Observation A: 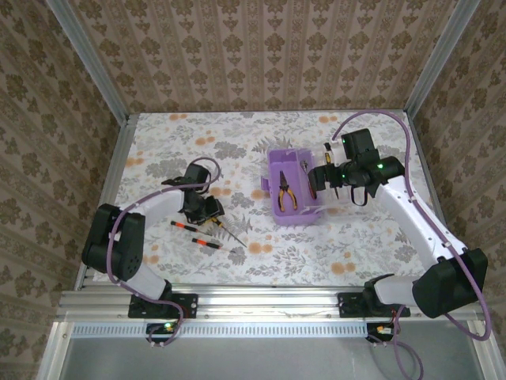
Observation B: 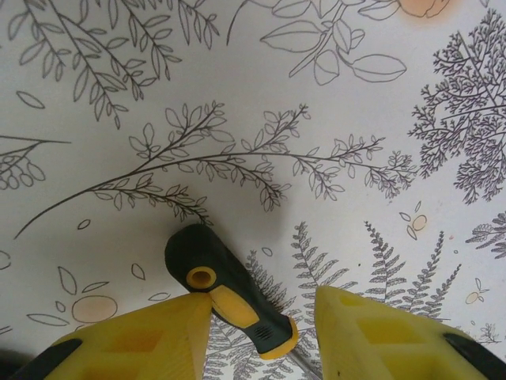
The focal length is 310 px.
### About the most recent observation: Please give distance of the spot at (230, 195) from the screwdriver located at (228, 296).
31 mm

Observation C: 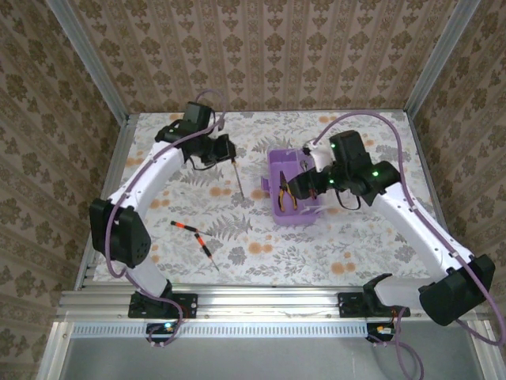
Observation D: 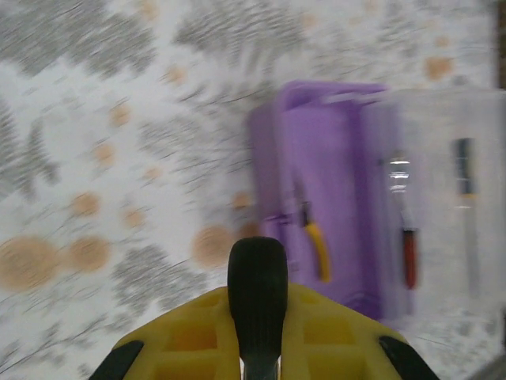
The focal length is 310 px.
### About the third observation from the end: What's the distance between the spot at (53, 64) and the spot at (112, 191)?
33 mm

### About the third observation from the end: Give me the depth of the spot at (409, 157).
114 mm

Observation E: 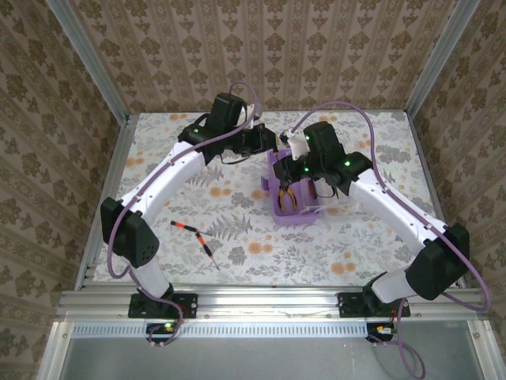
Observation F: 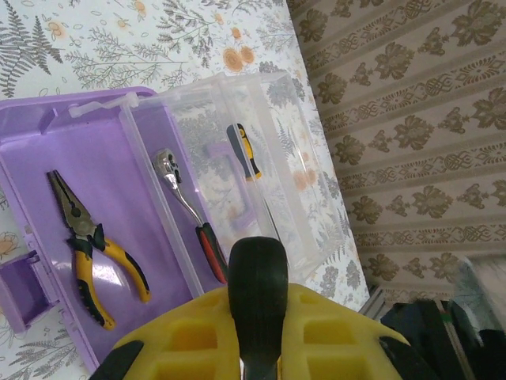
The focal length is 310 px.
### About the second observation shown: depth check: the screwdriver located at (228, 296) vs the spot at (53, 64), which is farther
the screwdriver located at (228, 296)

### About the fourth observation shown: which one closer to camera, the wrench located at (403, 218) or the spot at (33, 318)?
the spot at (33, 318)

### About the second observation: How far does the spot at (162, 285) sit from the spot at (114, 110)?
56 mm

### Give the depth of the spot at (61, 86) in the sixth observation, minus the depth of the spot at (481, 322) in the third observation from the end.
-246 mm

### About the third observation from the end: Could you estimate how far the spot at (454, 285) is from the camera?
518 mm

